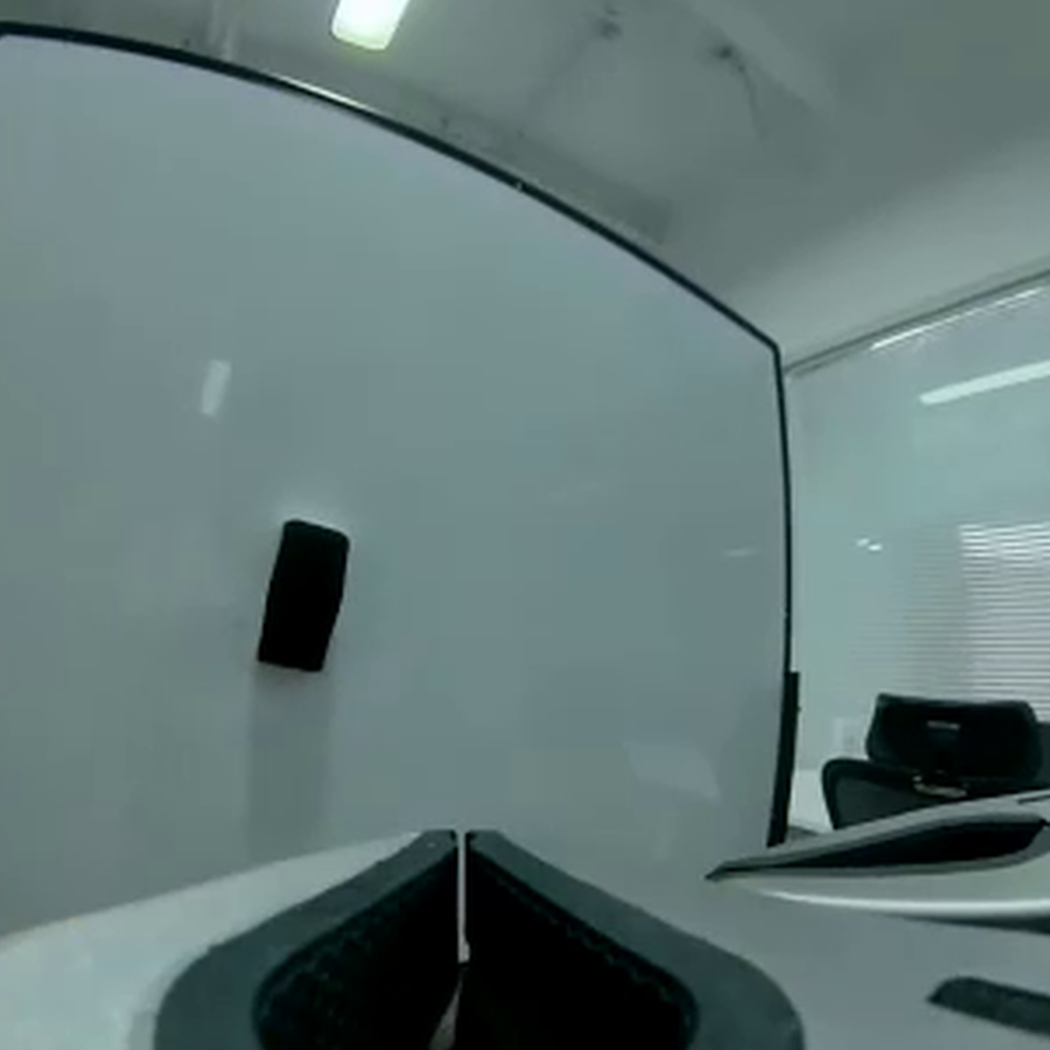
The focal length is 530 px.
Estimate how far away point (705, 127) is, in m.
1.896
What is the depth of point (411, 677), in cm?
43.7
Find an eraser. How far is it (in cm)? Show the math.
Pixel: (299, 596)
Edge pixels: (293, 665), (316, 527)
Span in pixels = √((316 − 293)² + (665 − 527)²) = 140 px
Real span ≈ 10.7 cm
Distance from the camera = focal length × real span / span in pixels = 530 × 10.7 / 140 = 40.5 cm
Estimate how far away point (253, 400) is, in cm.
38.9
